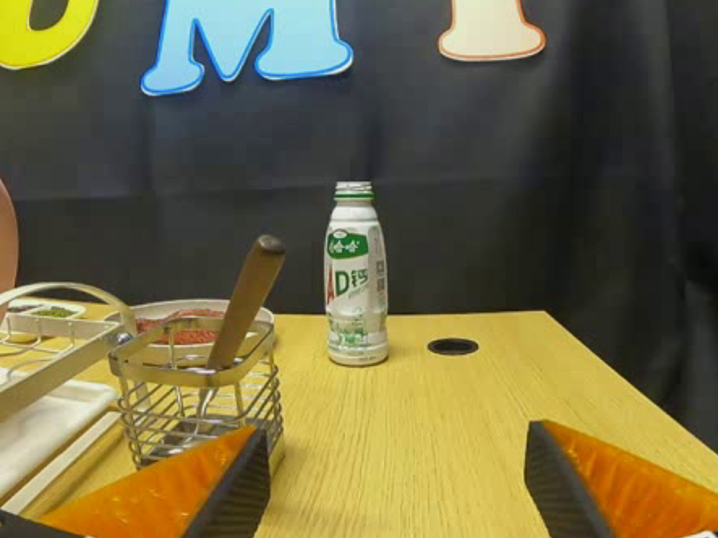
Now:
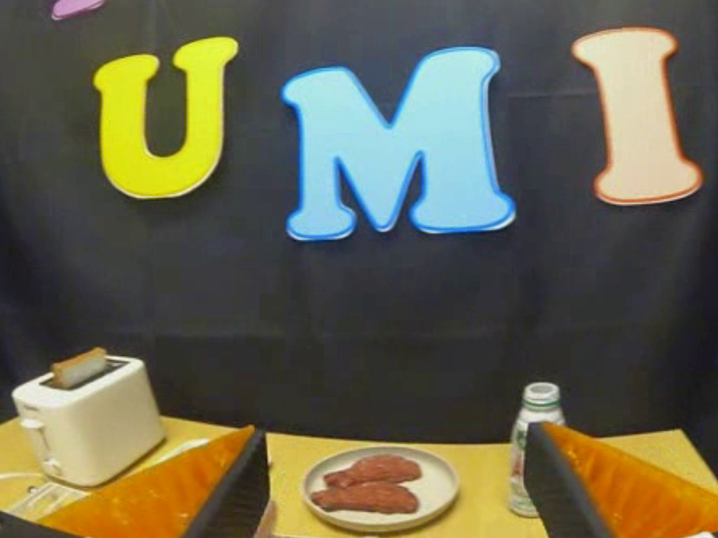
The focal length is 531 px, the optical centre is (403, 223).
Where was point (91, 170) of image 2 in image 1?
out of view
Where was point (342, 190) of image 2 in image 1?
[195, 47]
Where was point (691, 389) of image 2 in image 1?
[555, 267]
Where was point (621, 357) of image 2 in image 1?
[469, 212]
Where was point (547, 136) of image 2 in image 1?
[394, 2]
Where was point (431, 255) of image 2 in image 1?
[274, 103]
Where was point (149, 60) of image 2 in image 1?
out of view
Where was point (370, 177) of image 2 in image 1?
[222, 33]
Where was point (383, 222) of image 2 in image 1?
[228, 72]
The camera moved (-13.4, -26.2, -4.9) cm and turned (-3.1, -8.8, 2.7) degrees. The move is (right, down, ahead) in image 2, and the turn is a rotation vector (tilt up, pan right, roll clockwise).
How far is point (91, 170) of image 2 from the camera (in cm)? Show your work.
In image 1: out of view, so can't triangulate
Estimated depth ~ 82.6 cm
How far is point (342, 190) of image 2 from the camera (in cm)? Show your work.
In image 1: (195, 47)
Lens distortion: too large to triangulate
Estimated depth ~ 77.9 cm
